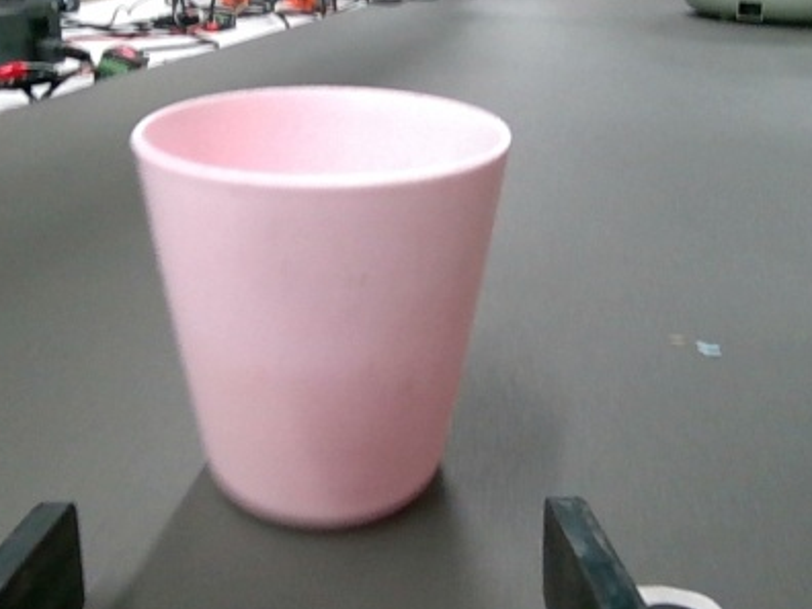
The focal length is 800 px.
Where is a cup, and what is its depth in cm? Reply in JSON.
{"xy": [320, 296], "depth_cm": 13.9}
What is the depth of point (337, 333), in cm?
14.3
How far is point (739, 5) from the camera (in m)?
1.070
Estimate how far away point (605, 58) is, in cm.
78.4
